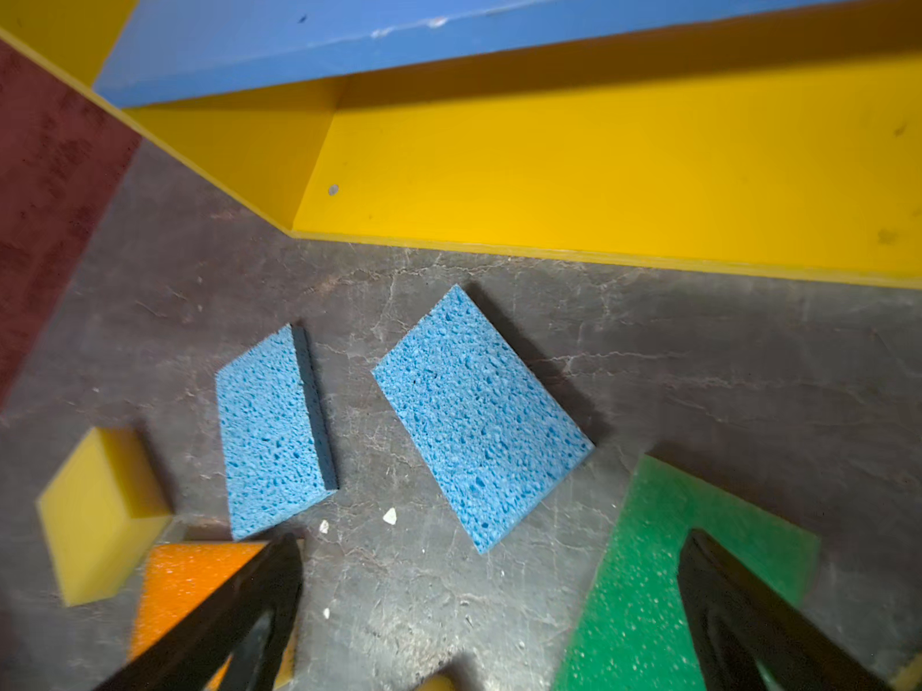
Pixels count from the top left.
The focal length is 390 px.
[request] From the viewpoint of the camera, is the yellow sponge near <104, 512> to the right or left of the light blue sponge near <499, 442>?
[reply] Left.
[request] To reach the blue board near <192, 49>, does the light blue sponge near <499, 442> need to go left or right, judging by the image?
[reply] Left.
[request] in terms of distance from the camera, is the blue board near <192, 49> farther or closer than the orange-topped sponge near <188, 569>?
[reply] Closer.
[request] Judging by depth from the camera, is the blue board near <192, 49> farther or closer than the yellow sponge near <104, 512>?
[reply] Closer.
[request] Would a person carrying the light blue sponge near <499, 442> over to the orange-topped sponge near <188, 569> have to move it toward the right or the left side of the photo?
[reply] Left.
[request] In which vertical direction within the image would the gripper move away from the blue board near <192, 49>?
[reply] Down.
